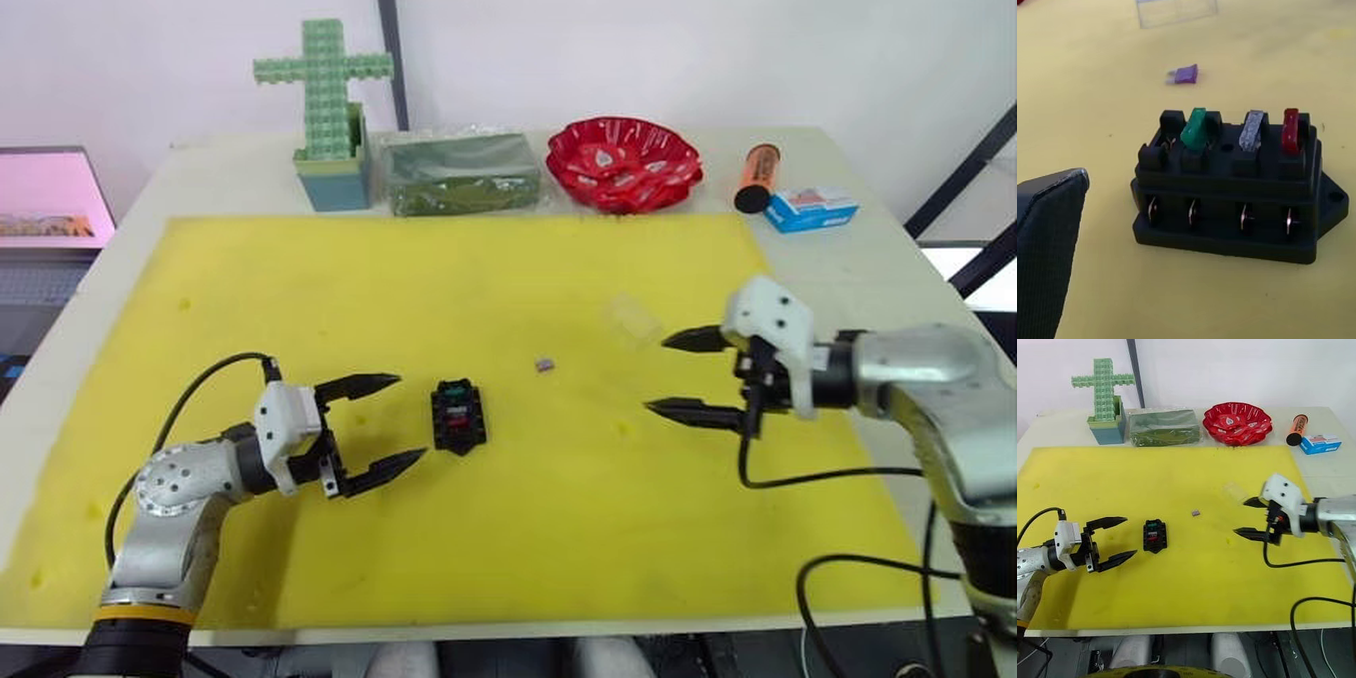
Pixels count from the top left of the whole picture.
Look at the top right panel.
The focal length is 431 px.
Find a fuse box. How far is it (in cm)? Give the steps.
Location: (1230, 202)
Edge pixels: (1134, 168), (1345, 192)
Size in the image = √((1345 − 1134)² + (192 − 168)²) = 212 px
Real size ≈ 7.6 cm
Depth = focal length × real size ÷ size in the image = 431 × 7.6 ÷ 212 = 15.5 cm
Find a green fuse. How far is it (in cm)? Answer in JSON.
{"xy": [1195, 128], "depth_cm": 14.9}
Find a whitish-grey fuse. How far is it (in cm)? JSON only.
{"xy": [1252, 131], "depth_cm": 14.5}
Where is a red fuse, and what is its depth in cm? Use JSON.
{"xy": [1290, 131], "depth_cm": 13.9}
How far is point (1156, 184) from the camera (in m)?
0.153
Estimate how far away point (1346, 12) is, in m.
0.310
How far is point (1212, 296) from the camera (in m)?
0.132
